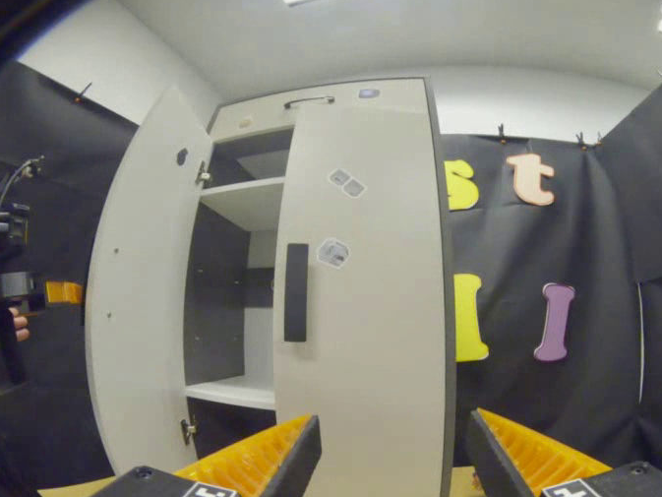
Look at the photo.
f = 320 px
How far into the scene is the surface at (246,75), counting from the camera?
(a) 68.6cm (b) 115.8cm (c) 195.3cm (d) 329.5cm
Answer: c
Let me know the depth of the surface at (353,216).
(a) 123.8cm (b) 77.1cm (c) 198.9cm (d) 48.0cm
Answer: d
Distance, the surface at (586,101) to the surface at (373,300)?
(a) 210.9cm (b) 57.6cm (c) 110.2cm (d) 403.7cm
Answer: a
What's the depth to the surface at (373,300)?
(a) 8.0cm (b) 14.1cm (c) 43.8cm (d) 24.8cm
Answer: c
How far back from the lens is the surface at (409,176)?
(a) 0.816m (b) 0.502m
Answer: b
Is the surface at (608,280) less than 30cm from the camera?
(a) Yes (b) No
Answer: b
